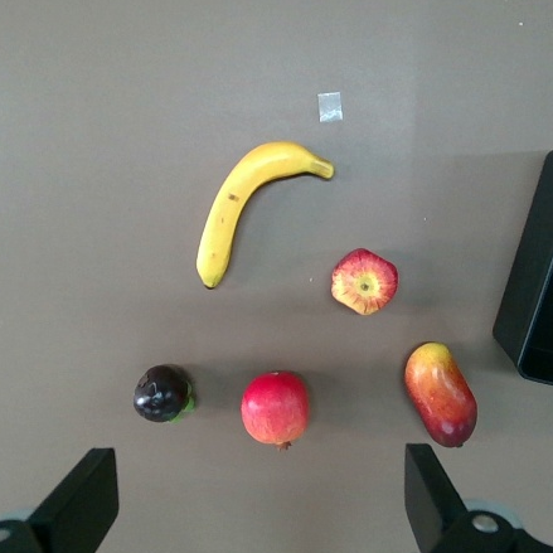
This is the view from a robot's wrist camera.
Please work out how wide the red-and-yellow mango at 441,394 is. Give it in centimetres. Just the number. 6.2
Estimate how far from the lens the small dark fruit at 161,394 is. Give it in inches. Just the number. 20.7
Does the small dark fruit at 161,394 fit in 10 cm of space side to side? yes
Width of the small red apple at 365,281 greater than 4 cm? yes
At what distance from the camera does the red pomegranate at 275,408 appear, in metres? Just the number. 0.511
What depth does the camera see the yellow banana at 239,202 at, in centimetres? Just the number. 51.2
